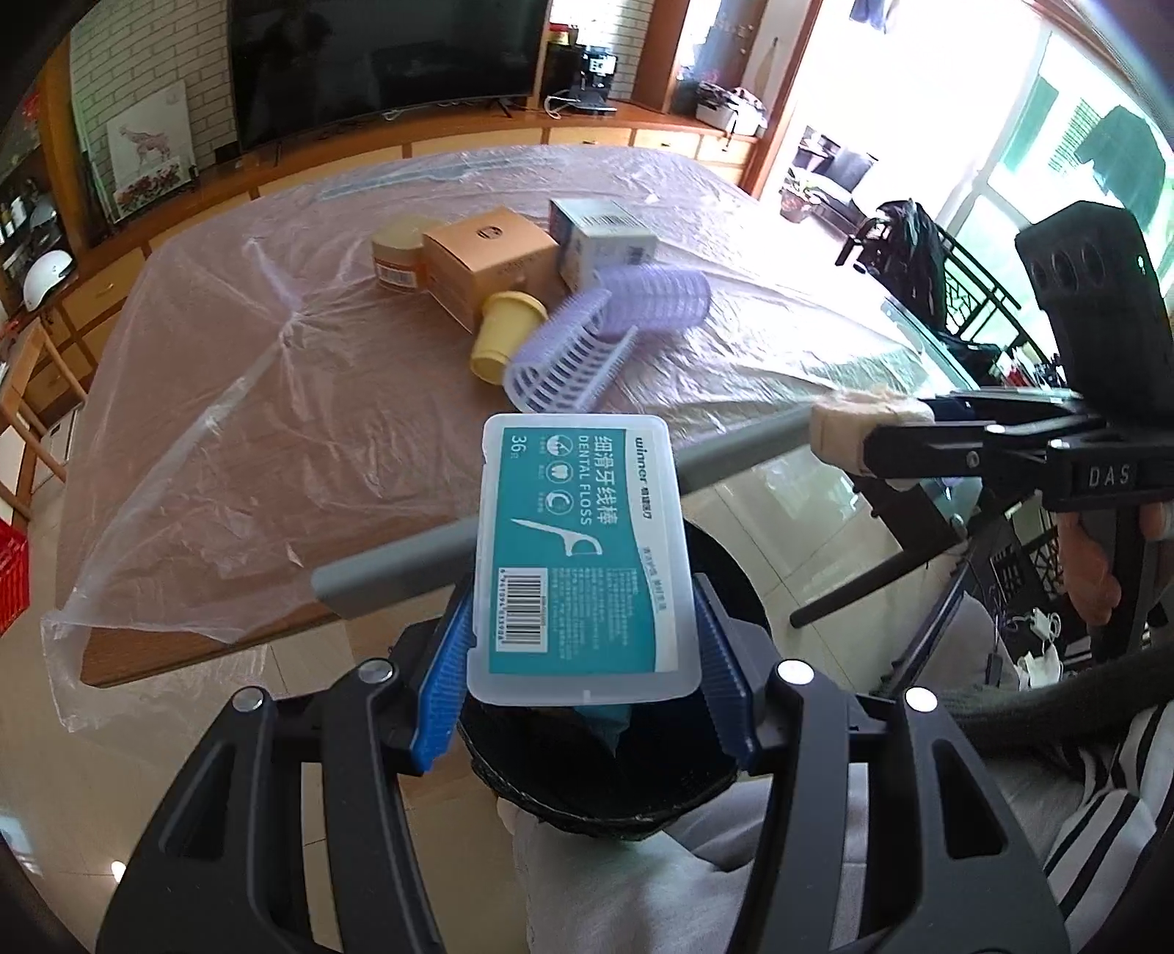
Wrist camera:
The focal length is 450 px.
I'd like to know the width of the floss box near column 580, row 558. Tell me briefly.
Maybe 0.051 metres.
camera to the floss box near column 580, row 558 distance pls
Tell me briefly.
Around 0.105 metres.
